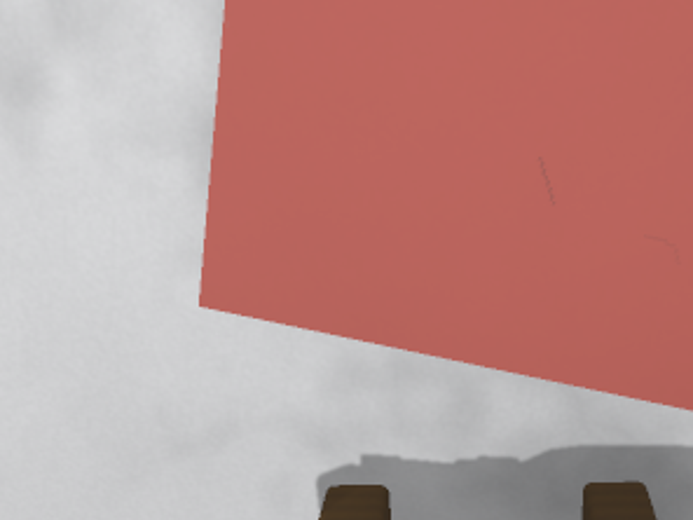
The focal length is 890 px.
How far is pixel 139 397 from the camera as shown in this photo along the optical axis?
0.116 metres

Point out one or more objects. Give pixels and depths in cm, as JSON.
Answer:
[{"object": "tile", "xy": [668, 55], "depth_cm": 8.6}]

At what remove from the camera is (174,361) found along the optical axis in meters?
0.113

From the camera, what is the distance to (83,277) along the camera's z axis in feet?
0.365

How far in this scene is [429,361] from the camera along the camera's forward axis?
4.18 inches

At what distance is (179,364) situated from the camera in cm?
11.3

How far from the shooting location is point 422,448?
110 mm

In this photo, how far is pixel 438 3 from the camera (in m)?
0.089
